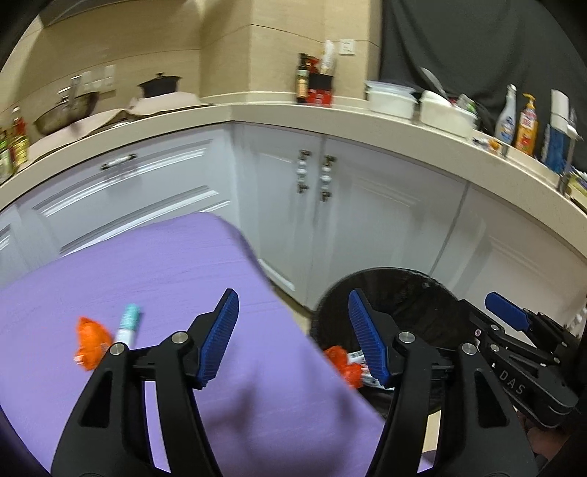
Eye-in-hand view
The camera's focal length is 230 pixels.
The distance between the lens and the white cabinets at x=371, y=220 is 50.5 cm.
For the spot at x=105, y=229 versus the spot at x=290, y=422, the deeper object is the spot at x=105, y=229.
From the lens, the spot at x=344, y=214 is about 55.4 cm away.
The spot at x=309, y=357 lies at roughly 18.4 cm from the camera.
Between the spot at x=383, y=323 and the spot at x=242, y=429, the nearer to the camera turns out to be the spot at x=383, y=323.
